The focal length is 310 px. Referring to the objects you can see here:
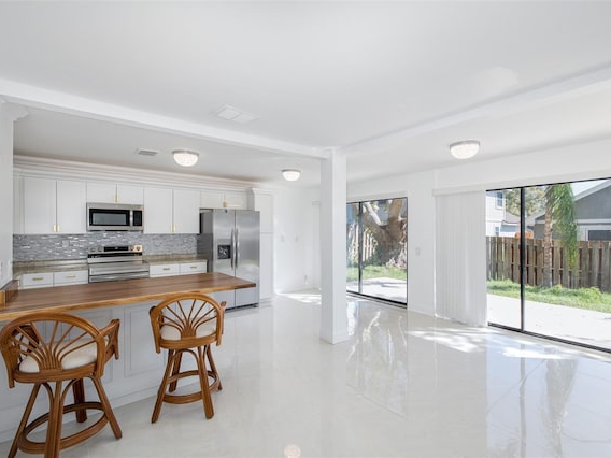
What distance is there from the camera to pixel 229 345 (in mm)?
3810

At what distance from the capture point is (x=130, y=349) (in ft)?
8.40

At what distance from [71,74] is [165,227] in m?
3.55

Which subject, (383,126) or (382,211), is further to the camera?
(382,211)

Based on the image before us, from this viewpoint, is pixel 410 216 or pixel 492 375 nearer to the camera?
pixel 492 375

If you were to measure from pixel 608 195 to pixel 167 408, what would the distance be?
198 inches

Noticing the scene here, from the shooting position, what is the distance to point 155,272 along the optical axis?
494 cm

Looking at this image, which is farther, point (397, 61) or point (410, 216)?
point (410, 216)

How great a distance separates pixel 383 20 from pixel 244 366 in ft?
10.3

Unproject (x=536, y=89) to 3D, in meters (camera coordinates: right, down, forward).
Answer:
(1.60, -0.97, 2.17)

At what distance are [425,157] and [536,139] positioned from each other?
1199mm

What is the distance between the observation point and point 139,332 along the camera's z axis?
102 inches

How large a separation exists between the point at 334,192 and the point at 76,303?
109 inches

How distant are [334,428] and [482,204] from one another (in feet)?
12.2

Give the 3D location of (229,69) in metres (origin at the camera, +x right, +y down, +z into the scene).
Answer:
(-0.47, -0.98, 1.91)

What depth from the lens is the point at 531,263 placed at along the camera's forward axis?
4.21 m

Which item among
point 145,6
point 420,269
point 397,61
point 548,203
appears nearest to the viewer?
point 145,6

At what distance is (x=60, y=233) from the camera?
4493 mm

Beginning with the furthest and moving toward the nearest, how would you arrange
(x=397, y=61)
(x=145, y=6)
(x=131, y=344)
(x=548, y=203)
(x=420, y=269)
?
(x=420, y=269) → (x=548, y=203) → (x=131, y=344) → (x=397, y=61) → (x=145, y=6)

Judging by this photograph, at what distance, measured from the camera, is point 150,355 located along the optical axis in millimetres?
2662

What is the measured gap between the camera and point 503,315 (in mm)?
4510

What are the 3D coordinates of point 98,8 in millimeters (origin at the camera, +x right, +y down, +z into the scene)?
(-921, -982, 1376)

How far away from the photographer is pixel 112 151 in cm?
387
